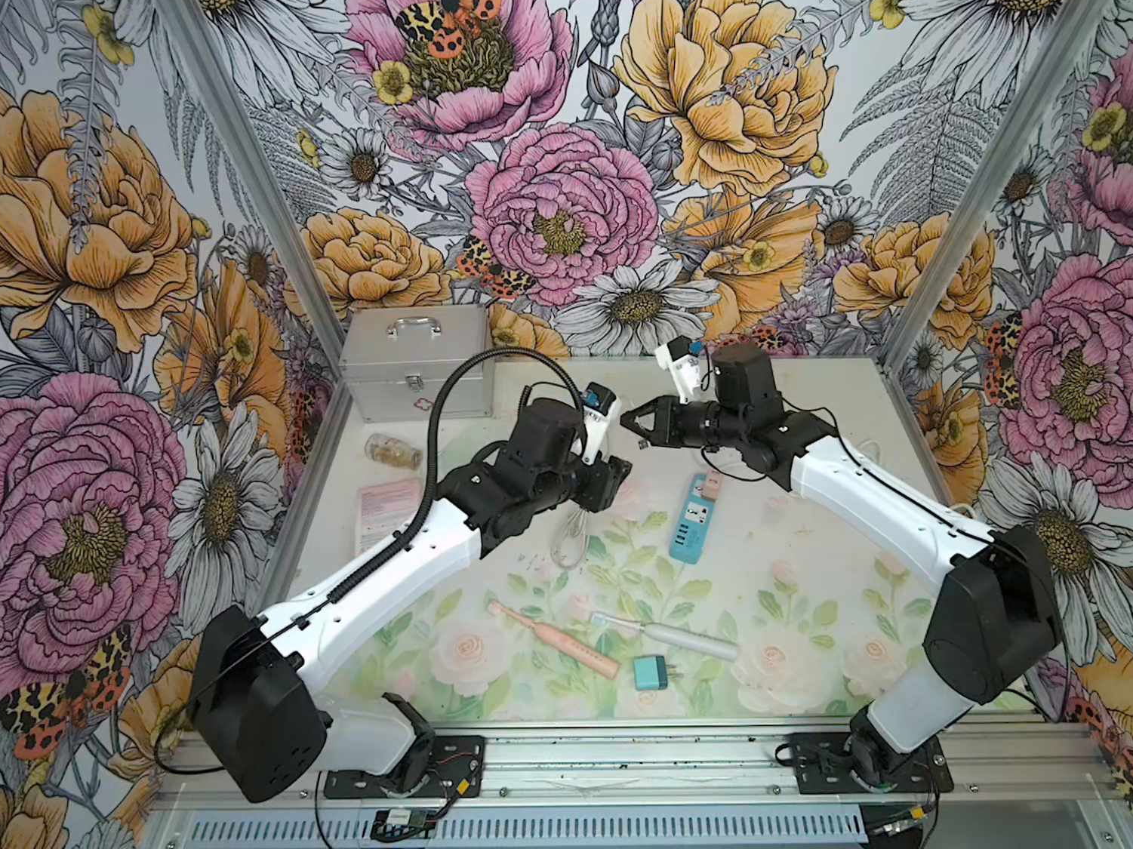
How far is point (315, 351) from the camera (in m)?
1.17
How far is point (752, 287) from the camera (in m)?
1.14
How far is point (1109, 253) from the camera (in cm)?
74.8
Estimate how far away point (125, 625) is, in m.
0.69
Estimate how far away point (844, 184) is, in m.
0.98
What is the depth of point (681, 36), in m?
0.81
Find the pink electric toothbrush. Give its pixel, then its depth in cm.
(594, 658), 82.6 cm
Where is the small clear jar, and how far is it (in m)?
(379, 447), 1.046 m
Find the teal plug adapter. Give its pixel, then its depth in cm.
(651, 672), 81.3 cm
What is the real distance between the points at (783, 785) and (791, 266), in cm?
84.8
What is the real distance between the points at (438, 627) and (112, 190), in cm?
70.2
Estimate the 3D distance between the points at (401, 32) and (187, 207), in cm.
38.3
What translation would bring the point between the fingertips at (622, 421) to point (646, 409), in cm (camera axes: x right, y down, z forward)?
3.1, -1.7, -3.7
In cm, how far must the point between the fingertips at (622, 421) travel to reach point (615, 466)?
12.4
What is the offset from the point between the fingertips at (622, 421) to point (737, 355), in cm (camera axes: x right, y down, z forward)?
12.6, -7.8, -15.3
